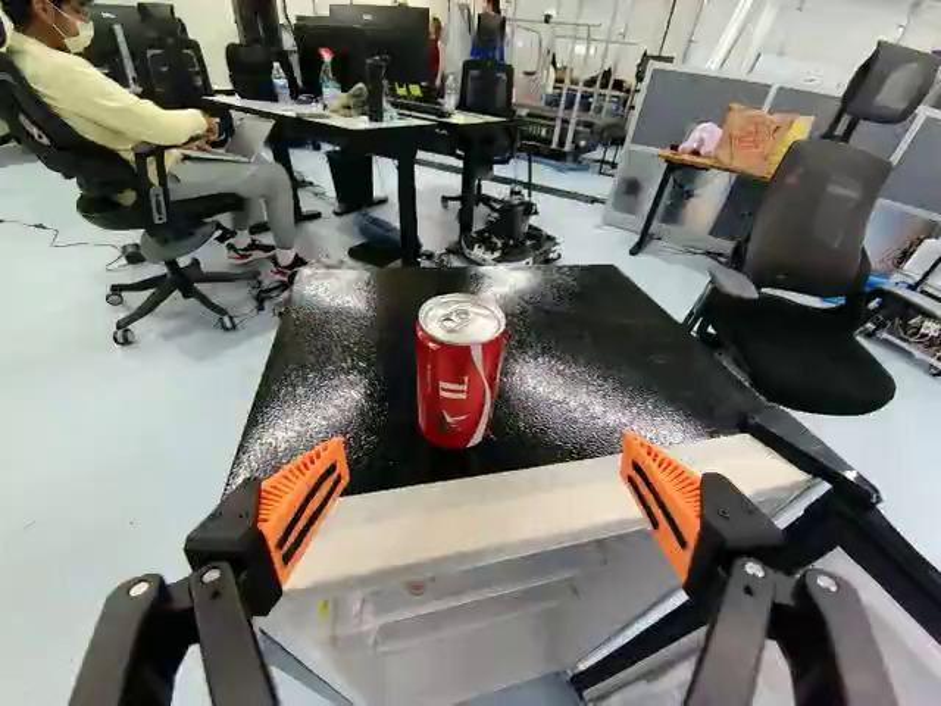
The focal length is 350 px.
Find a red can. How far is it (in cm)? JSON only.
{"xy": [459, 330], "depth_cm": 21.4}
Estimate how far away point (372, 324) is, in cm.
37.6
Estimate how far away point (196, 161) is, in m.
1.338
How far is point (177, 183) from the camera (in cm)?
124.1
